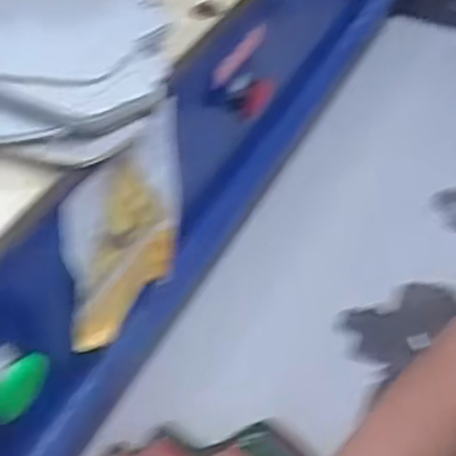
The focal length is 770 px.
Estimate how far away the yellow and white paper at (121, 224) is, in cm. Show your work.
Endpoints: (175, 98), (75, 351)
Real span: about 19.6 cm
Span in the image = sqrt((175 - 75)^2 + (351 - 98)^2) = 272 px
Distance from the camera = focal length * real span / span in the image = 770 * 19.6 / 272 = 55.5 cm
